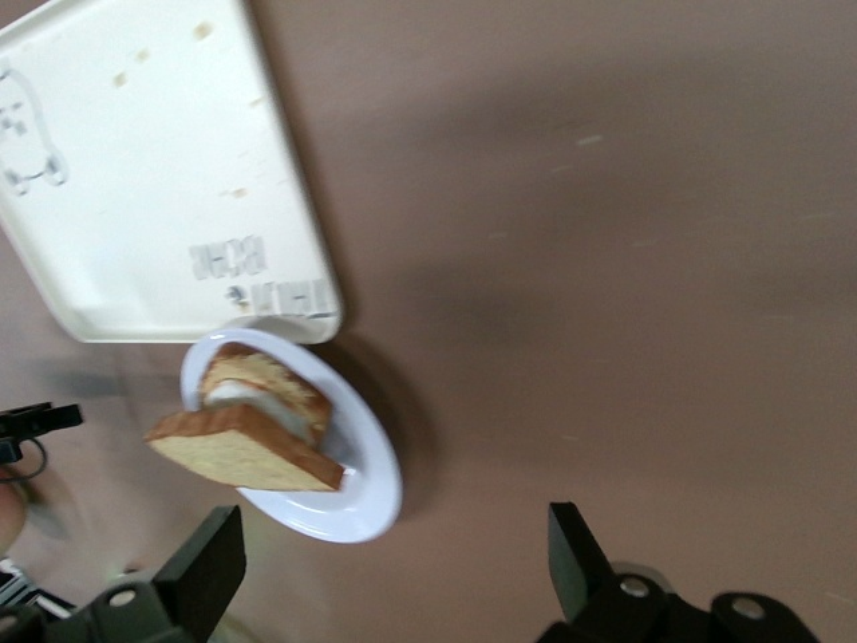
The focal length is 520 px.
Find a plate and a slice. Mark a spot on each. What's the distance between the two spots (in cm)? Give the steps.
Plate: pixel (352, 515), depth ≈ 45.9 cm
Slice: pixel (233, 445), depth ≈ 39.0 cm
Gap across the image ≈ 11.1 cm
Depth gap = 45.9 - 39.0 = 6.9 cm
Total distance = sqrt(gap across the image^2 + depth gap^2) = sqrt(11.1^2 + 6.9^2) = 13.1 cm
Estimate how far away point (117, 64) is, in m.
0.37
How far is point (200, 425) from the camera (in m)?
0.40
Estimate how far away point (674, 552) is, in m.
0.35
